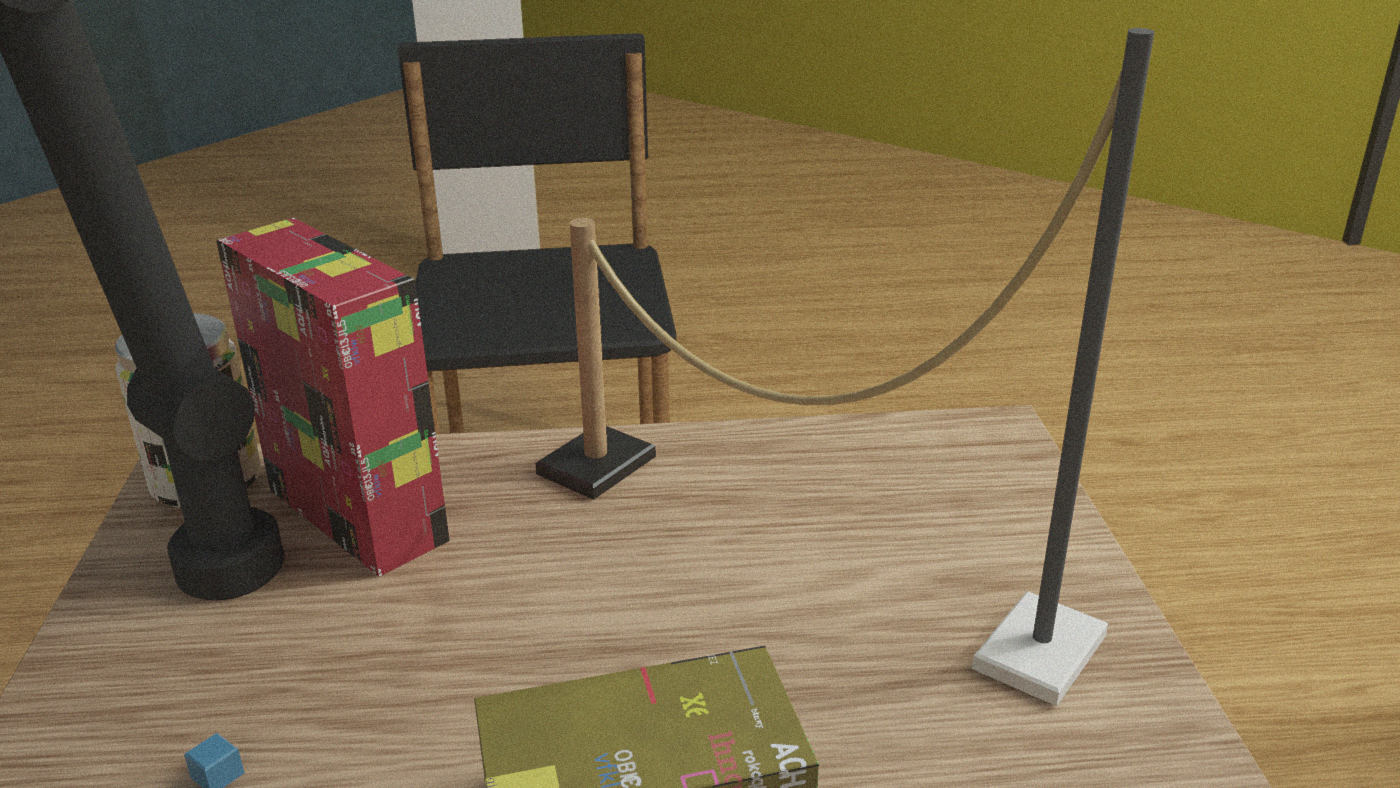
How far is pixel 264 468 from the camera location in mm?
1042

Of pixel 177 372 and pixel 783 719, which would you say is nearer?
pixel 783 719

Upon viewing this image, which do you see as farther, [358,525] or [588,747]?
[358,525]

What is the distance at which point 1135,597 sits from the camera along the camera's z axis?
883mm

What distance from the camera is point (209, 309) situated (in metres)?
3.176

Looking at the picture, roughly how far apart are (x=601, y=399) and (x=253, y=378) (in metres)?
0.268

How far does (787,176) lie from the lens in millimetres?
4010

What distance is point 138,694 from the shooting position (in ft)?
2.645

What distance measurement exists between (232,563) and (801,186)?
321.6 centimetres

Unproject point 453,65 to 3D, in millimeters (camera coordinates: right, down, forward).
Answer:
(-423, -563, 2122)

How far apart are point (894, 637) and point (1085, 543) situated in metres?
0.191

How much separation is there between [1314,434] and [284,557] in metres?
2.308

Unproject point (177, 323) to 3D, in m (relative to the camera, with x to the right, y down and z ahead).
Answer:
(-0.337, -0.045, 0.799)

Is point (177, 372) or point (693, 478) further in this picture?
point (693, 478)

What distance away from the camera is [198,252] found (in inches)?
137.99

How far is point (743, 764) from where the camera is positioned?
0.658 metres

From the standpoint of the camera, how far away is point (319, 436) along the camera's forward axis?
0.896 m

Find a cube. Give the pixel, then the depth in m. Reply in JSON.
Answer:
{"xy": [214, 762], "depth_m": 0.724}
